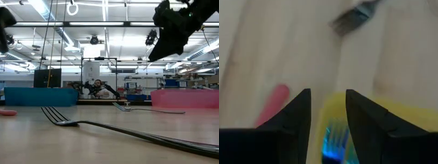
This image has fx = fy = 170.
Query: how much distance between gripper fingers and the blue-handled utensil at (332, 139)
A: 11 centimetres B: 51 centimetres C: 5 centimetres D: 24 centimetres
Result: A
